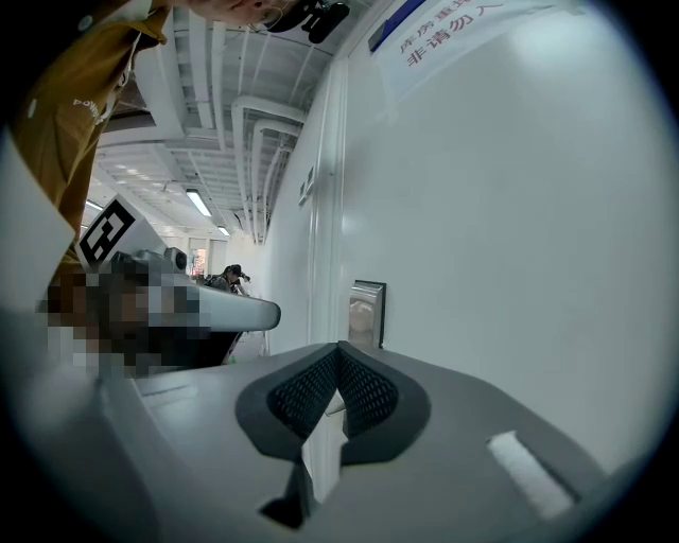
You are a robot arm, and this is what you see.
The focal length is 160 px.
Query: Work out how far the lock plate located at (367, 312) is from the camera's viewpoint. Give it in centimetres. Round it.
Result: Approximately 21 cm.
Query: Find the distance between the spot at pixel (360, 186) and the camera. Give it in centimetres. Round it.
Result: Roughly 29 cm.
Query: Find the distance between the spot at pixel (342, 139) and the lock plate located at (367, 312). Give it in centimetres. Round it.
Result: About 47 cm, straight-line.
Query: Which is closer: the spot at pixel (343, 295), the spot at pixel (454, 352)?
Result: Going with the spot at pixel (454, 352).
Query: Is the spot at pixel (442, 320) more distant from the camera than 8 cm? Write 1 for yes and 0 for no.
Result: 1
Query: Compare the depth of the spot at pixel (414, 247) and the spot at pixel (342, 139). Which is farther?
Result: The spot at pixel (342, 139) is deeper.
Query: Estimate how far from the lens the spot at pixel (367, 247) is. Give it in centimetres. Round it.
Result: It's roughly 25 cm from the lens.
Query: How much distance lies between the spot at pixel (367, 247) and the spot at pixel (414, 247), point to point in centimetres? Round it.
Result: Close to 9 cm.
